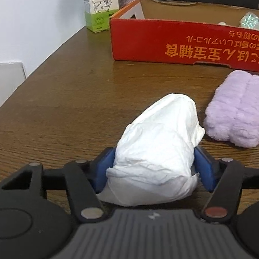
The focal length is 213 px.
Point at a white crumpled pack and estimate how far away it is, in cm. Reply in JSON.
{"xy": [159, 151], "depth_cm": 12.9}
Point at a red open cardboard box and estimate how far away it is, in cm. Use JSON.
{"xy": [201, 49], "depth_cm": 31.0}
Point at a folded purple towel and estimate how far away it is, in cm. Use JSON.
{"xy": [240, 108], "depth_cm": 17.3}
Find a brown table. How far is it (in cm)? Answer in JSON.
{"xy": [65, 91], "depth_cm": 26.8}
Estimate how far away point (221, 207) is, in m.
0.062
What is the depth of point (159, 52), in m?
0.324
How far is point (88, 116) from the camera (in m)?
0.226
